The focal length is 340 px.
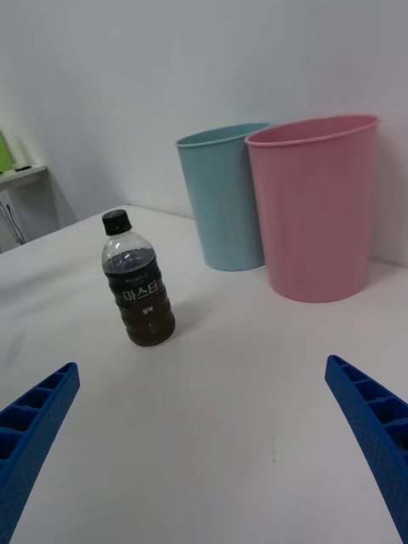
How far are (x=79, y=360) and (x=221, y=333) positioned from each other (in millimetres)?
200

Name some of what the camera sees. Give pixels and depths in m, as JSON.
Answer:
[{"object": "pink bin", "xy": [316, 208], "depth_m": 0.404}, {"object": "bottle", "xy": [140, 285], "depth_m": 0.409}]

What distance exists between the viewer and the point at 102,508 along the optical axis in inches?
11.04

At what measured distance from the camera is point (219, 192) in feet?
1.72

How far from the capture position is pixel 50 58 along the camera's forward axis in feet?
3.51

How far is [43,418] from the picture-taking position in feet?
0.35

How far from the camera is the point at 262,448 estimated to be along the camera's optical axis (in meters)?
0.30

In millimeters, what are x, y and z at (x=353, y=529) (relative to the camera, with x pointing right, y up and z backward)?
(109, -181, -235)

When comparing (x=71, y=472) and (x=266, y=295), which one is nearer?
(x=71, y=472)

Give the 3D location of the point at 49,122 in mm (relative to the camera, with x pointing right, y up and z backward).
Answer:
(-604, 609, -1327)

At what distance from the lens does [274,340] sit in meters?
0.42

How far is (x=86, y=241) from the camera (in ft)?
2.90

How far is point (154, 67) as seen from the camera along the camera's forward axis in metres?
0.73

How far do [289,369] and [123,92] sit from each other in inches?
31.73

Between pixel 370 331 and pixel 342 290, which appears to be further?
pixel 342 290

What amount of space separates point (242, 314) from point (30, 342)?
0.34 meters

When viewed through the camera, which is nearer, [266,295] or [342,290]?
[342,290]

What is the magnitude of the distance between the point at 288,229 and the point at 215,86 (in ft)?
1.19
